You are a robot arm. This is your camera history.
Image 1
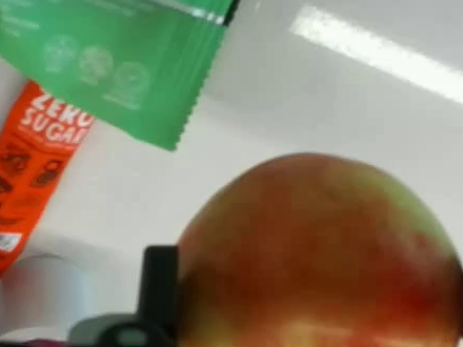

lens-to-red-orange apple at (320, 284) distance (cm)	14.6
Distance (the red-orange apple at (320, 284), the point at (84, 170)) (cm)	14.2
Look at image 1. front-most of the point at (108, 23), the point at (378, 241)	point at (378, 241)
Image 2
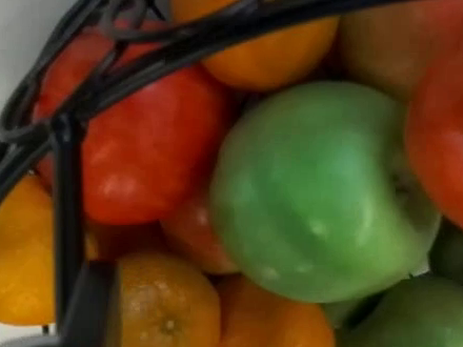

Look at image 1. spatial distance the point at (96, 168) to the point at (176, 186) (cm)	3.0
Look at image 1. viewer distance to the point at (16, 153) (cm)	24.6
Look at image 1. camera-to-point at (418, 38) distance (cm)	26.4
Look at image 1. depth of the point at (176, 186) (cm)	28.0
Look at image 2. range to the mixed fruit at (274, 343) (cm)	29.8
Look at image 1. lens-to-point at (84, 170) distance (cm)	26.9
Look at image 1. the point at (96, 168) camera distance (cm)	26.9
